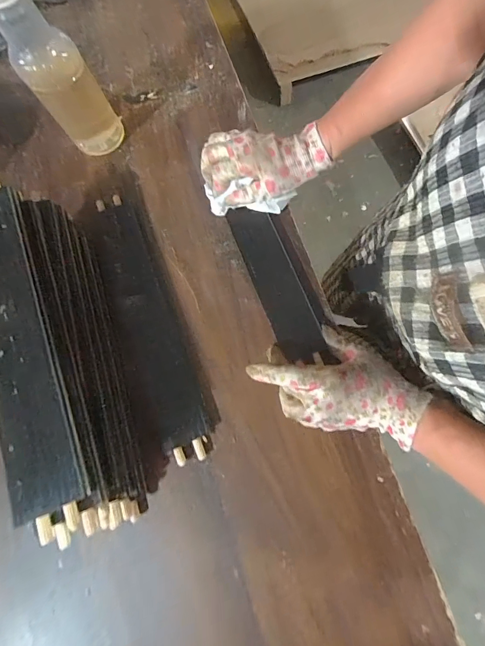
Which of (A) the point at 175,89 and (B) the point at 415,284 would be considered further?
(A) the point at 175,89

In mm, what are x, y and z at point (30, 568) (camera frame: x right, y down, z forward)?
(-190, 219, 414)

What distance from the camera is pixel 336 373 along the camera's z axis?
13.66 inches

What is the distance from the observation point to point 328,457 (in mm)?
397

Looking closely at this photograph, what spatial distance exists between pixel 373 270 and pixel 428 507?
1011mm

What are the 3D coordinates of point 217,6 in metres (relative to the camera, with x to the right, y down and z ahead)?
(-0.108, -1.349, 1.373)

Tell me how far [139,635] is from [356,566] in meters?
0.198

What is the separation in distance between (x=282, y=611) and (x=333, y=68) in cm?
151.4

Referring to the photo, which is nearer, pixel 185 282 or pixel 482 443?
pixel 482 443

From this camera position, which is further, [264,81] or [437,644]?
[264,81]

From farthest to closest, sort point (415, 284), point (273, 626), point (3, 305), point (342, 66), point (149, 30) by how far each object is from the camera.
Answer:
point (342, 66) → point (149, 30) → point (273, 626) → point (3, 305) → point (415, 284)

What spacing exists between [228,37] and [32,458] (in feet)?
5.785

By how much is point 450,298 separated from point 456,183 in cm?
7.0

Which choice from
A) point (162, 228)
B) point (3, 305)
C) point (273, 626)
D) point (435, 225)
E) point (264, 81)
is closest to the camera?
point (435, 225)

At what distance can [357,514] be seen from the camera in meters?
0.383

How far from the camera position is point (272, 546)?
389 millimetres

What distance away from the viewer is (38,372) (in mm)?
341

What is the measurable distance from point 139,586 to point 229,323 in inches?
9.78

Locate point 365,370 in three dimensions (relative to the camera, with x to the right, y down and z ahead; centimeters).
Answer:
(12.0, 4.1, 35.2)

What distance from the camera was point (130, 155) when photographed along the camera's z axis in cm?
47.0

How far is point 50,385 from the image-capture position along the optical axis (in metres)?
0.344

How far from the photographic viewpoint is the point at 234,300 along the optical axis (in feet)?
1.404

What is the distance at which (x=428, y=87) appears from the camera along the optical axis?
30.8 cm
